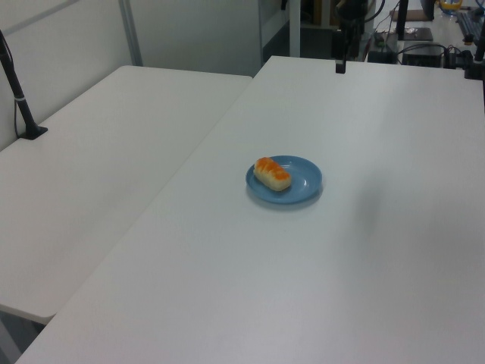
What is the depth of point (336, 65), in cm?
101.8
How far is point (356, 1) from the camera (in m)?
0.943
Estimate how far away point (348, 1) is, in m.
0.941
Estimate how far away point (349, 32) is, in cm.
99.1
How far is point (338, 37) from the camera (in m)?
0.964
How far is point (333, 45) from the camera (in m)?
0.976
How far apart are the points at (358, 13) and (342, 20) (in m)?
0.035
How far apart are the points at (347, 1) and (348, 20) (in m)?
0.037
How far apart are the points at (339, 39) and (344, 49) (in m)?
0.037
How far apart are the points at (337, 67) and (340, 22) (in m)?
0.094
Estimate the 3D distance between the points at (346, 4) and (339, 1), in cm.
1.7
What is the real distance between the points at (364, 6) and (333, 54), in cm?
11.2
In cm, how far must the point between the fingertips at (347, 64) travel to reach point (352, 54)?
4.3
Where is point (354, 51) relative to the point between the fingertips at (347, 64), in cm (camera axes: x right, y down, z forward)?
2.0, -3.5, 1.9
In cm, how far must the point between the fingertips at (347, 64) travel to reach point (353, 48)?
4.7
